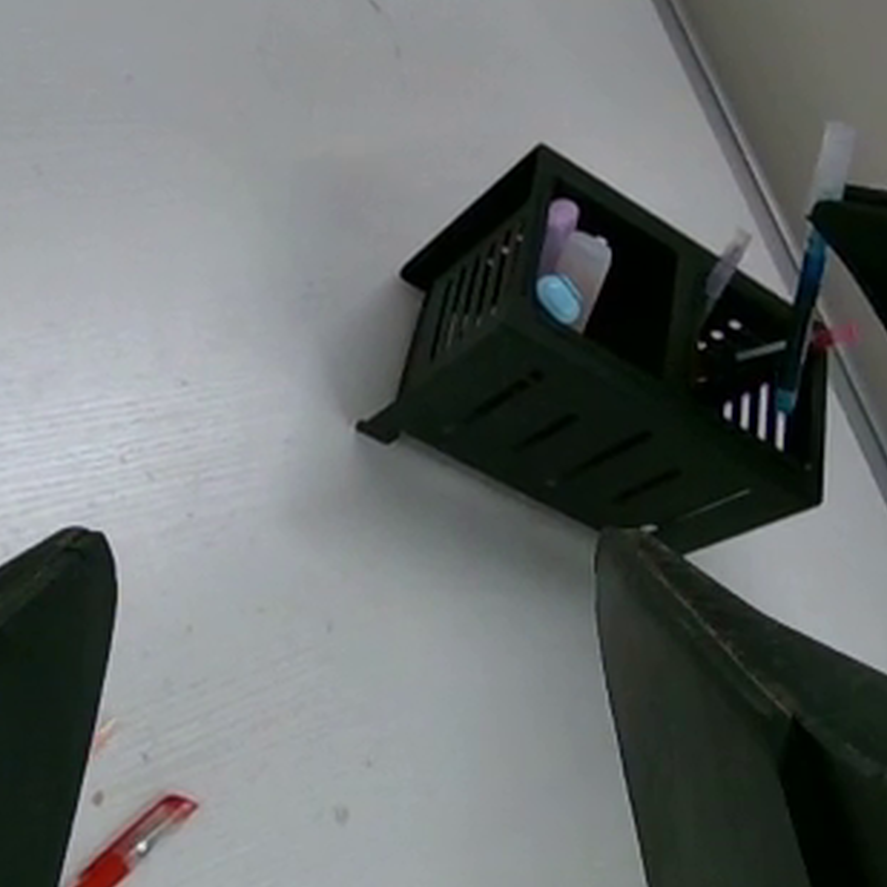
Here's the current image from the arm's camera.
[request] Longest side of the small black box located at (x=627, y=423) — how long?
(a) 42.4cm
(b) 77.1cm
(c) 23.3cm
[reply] (c) 23.3cm
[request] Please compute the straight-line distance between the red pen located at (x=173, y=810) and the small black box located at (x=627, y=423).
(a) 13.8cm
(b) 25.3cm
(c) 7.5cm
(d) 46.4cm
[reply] (b) 25.3cm
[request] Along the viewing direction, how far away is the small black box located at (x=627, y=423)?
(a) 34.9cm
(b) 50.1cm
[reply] (b) 50.1cm
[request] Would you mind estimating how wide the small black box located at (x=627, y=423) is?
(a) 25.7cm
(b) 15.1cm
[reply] (b) 15.1cm
